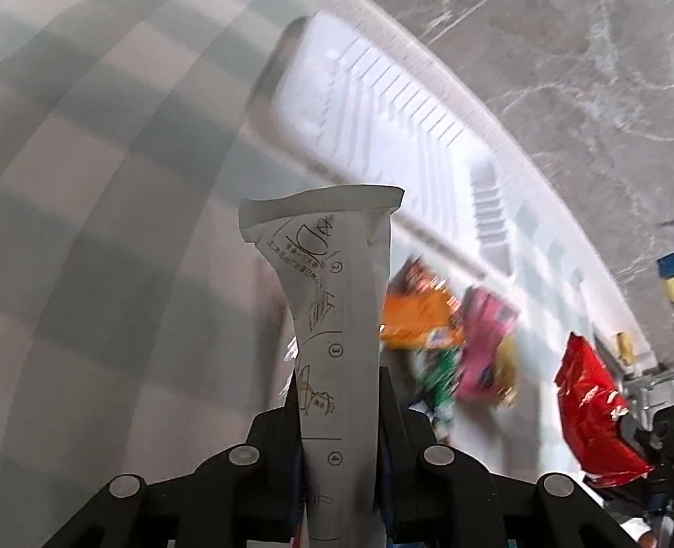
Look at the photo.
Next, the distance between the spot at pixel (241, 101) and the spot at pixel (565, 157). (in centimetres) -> 43.7 cm
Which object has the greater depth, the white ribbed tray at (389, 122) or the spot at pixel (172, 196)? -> the white ribbed tray at (389, 122)
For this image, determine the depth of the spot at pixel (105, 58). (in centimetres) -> 18.6 cm
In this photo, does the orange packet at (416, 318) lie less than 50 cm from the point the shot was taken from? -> yes
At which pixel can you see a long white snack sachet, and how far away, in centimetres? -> (336, 331), 9.9 cm
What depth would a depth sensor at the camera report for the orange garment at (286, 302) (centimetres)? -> not in frame
